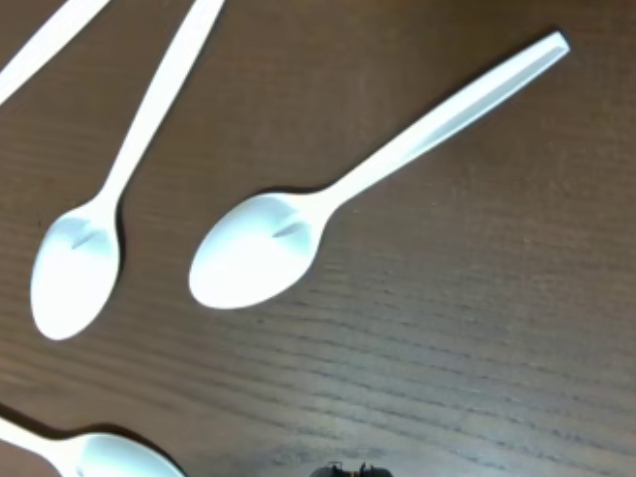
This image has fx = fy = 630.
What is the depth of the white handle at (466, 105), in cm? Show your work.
Real span ≈ 10.2 cm
Opposite edges: (327, 204), (562, 39)
Span in pixels = √((562 − 327)² + (204 − 39)²) = 287 px
Distance = focal length × real span / span in pixels = 630 × 10.2 / 287 = 22.4 cm
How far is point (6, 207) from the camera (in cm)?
26.6
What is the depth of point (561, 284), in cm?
23.1
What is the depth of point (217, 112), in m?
0.244
